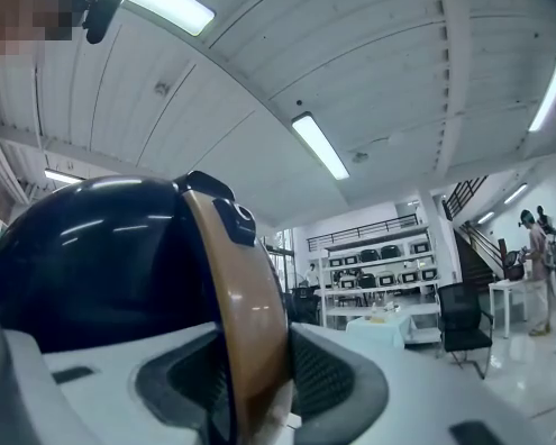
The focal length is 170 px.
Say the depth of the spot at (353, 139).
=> Roughly 2.05m from the viewpoint.
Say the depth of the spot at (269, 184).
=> Roughly 2.86m from the viewpoint.
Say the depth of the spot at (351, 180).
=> Roughly 2.91m from the viewpoint.
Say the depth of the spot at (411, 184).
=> Roughly 2.80m from the viewpoint.
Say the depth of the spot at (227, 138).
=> Roughly 1.90m from the viewpoint.
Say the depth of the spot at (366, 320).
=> Roughly 1.79m from the viewpoint.
